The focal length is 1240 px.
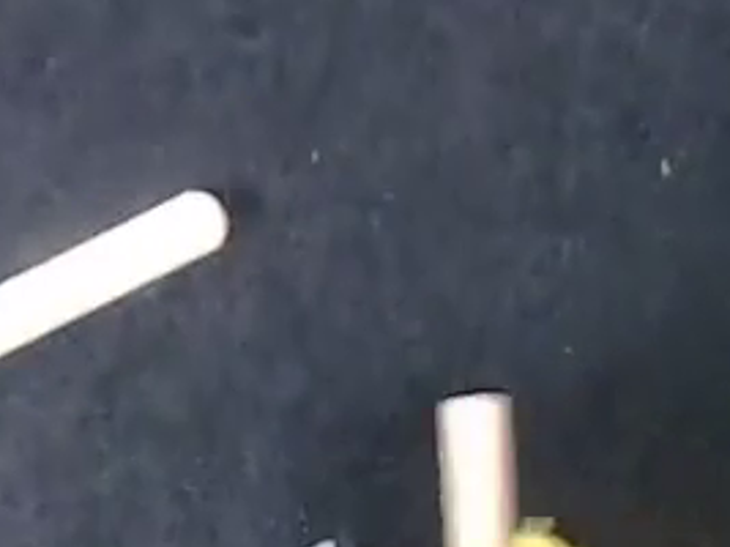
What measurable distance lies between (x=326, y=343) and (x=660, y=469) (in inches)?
1.50

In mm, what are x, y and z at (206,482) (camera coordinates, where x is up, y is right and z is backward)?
(-21, -16, -127)

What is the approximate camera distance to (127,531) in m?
0.127

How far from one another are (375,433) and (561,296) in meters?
0.024

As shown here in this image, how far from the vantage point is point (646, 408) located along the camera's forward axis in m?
0.129

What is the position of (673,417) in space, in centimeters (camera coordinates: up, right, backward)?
(-1.5, 3.3, -12.9)

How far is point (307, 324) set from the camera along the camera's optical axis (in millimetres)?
125

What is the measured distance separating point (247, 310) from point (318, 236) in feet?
0.034

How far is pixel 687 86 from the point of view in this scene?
0.125 metres

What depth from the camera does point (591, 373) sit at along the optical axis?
0.128 meters

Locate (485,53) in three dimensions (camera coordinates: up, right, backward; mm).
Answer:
(21, 12, -123)

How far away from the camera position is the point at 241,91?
122mm

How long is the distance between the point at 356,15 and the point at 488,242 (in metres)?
0.025

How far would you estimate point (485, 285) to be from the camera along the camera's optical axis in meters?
0.126

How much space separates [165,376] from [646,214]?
0.051 m

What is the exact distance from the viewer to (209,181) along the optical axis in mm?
123

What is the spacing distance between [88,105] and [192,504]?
0.134 ft

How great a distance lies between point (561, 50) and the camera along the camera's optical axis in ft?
0.404
